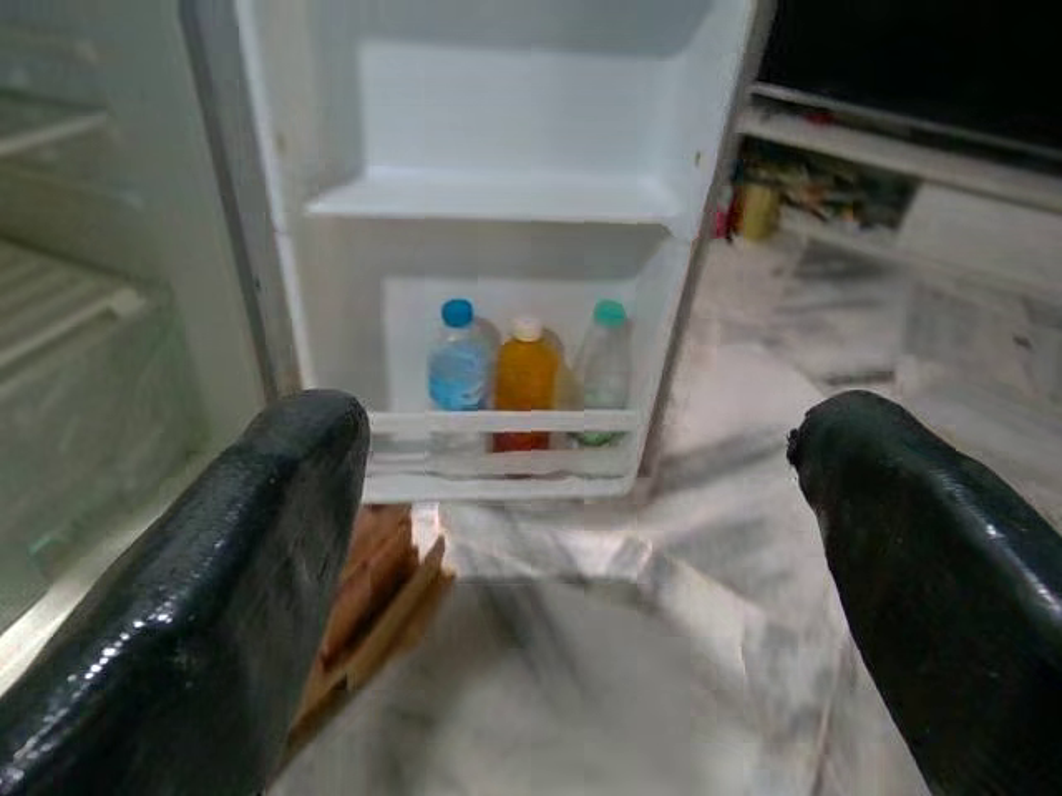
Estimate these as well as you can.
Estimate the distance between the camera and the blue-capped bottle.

That's 65.6 cm.

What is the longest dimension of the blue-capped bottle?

Approximately 11.4 cm.

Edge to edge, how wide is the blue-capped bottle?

It's about 6.3 cm across.

